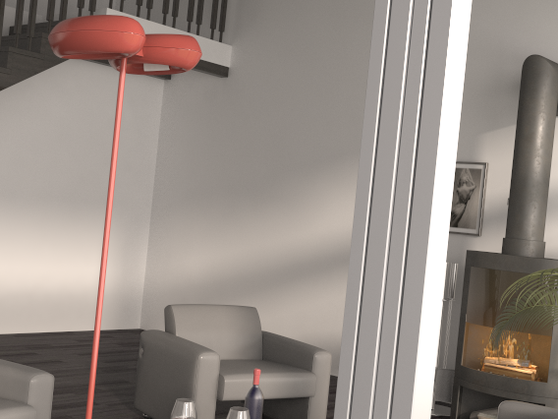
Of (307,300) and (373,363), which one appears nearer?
(373,363)

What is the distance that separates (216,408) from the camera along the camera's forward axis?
595cm

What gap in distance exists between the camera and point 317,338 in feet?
25.5

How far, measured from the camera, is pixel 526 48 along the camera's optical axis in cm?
659

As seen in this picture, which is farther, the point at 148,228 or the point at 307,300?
the point at 148,228

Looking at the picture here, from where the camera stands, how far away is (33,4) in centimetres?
724

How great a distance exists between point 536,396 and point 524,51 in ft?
8.69

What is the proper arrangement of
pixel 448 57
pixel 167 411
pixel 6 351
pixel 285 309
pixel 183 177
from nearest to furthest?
pixel 448 57 < pixel 167 411 < pixel 6 351 < pixel 285 309 < pixel 183 177

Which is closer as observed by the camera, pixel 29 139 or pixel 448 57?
pixel 448 57

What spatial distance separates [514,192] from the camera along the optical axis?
5.86 meters

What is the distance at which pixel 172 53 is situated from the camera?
7.56ft

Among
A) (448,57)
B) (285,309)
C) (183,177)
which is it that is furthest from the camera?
(183,177)

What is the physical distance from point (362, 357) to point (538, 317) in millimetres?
3993

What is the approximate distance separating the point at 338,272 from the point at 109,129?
2962 millimetres

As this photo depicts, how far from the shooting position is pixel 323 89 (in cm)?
795

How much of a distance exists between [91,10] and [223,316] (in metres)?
3.28

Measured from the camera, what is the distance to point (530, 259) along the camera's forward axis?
223 inches

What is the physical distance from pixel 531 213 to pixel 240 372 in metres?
2.25

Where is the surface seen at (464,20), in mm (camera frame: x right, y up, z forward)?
(292, 298, 1360)

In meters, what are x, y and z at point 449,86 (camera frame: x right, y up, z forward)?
(0.27, 0.19, 1.34)

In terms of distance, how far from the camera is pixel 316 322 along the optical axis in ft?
25.6

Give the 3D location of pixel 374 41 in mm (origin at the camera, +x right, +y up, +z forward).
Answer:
(158, 275, 1427)

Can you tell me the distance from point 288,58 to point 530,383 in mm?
4016
